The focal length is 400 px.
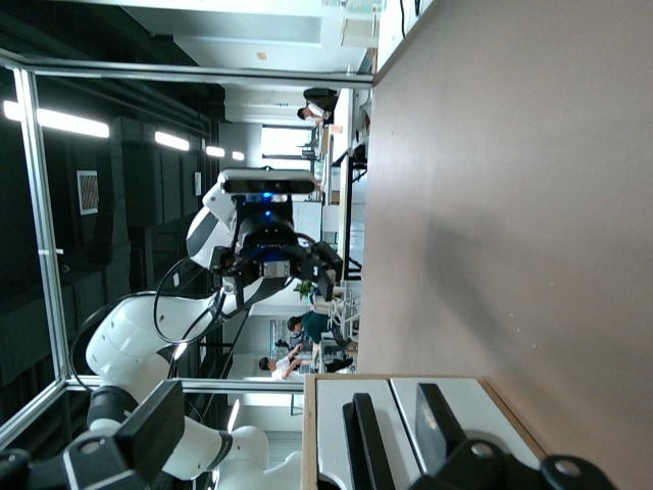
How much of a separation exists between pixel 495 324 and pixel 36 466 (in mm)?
416

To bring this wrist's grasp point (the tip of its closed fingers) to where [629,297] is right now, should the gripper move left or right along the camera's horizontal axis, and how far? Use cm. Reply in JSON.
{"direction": "right", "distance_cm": 20.3}

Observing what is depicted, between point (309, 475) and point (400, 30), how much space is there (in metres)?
0.977

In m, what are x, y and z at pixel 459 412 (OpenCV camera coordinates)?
(0.124, 0.158, 0.374)

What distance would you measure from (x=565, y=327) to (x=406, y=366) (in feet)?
1.702

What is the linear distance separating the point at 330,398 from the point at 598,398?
229 mm

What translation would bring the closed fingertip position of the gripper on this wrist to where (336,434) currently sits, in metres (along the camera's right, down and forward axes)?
(0.017, 0.103, 0.178)

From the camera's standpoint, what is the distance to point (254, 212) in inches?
20.20

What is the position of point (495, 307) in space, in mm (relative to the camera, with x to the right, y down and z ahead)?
(181, 67, 429)

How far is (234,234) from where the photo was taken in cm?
54.2

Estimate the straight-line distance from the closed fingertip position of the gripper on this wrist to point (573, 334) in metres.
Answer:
0.241

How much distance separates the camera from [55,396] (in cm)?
144.6

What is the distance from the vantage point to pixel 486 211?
459 millimetres

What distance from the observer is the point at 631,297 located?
0.248 metres

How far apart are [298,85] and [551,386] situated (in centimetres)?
118.8

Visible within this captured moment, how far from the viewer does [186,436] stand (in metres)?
0.849

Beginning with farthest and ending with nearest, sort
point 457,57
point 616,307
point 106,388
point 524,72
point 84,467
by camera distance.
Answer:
point 106,388 → point 457,57 → point 524,72 → point 616,307 → point 84,467

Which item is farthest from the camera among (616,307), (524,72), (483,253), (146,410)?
(483,253)

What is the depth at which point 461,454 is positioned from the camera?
0.339ft

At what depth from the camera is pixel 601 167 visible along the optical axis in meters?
0.276

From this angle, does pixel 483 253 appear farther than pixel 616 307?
Yes

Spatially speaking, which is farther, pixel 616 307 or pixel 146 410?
pixel 616 307

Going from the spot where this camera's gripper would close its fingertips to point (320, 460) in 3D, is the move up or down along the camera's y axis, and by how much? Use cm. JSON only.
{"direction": "down", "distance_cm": 11.0}

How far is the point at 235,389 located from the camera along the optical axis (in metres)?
1.526

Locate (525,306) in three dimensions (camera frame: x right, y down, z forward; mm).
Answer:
(184, 56, 368)

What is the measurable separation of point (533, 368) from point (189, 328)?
56.6 centimetres
